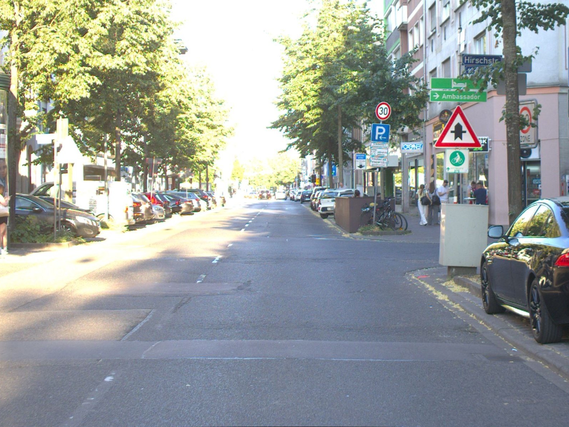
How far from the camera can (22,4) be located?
34.3 metres

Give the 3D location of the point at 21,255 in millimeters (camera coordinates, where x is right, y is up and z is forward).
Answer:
(-6150, -970, 28517)

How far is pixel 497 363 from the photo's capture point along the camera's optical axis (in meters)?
11.3

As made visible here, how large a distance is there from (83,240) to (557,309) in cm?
2359

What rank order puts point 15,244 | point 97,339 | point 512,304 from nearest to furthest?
point 97,339, point 512,304, point 15,244

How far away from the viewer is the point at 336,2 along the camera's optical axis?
6543 cm

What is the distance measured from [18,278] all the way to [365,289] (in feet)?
20.4

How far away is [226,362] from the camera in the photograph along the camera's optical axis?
10883 mm

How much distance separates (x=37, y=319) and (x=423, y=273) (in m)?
10.5

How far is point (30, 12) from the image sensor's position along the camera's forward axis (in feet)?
111

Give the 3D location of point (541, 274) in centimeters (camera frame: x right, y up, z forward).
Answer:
(237, -56, 1124)

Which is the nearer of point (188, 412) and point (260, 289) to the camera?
point (188, 412)

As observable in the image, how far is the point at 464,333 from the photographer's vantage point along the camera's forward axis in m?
13.6

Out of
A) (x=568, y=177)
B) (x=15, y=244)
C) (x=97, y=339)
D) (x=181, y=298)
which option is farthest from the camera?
(x=568, y=177)

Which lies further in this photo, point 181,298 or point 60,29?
point 60,29

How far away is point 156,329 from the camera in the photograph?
13.4 meters

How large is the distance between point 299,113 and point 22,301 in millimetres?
53454

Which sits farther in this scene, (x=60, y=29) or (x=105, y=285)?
(x=60, y=29)

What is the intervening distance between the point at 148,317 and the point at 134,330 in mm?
1303

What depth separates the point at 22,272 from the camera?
22.8m

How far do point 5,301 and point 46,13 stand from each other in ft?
61.9

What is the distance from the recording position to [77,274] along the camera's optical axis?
72.4ft

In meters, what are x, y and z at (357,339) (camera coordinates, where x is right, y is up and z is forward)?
(0.77, -1.33, 12.90)
